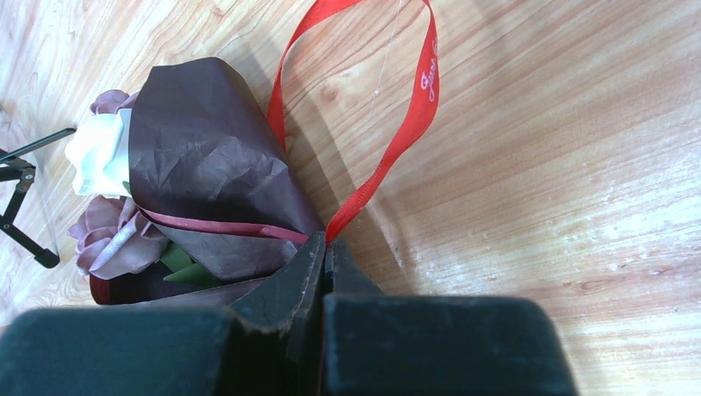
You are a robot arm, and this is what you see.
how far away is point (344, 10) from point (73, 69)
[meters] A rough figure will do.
0.26 m.
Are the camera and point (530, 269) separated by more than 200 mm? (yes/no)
No.
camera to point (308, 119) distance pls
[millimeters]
179 mm.
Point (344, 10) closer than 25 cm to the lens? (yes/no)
Yes.
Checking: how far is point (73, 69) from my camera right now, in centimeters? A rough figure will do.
29 cm.
